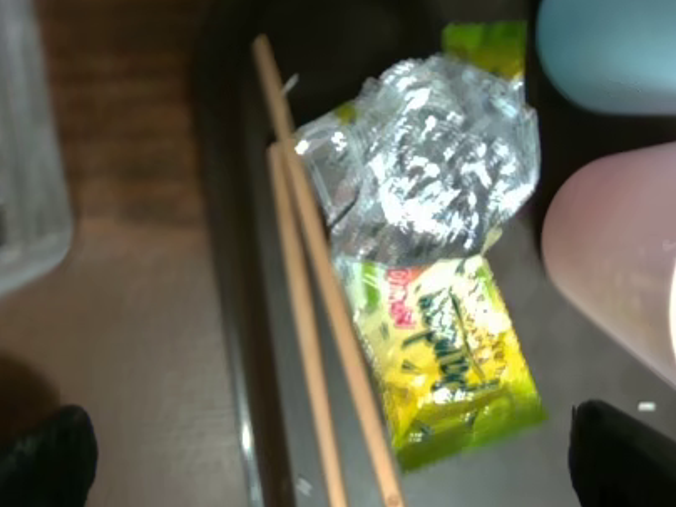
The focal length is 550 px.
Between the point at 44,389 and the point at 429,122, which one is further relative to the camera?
the point at 44,389

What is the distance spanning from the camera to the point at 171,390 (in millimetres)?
195

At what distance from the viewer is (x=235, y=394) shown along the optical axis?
7.72 inches

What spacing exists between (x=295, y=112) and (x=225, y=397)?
0.341 ft

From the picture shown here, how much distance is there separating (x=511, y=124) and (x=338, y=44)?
0.221 ft

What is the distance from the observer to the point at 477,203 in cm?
16.6

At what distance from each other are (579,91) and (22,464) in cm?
18.2

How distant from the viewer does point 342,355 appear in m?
0.19

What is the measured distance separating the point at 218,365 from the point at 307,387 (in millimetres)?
33

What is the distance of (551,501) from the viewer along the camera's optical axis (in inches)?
8.40

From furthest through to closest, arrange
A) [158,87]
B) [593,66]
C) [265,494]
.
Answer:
[265,494], [158,87], [593,66]

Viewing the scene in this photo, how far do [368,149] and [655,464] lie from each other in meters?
0.12

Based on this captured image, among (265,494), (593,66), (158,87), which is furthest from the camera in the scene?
(265,494)

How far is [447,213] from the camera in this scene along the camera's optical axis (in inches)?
6.69

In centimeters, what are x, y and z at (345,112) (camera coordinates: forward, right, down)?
(17.0, 0.2, -4.4)

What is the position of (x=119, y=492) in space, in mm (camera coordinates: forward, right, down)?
(198, -80, 87)

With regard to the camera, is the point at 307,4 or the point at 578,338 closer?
the point at 307,4

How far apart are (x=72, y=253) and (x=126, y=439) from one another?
6.9cm

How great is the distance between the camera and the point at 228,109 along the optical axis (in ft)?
0.59

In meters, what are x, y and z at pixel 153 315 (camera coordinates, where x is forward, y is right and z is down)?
(0.190, -0.065, 0.022)

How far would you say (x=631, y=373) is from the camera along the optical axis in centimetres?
21.0

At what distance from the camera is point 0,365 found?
0.19 metres

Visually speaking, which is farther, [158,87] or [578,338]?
[578,338]
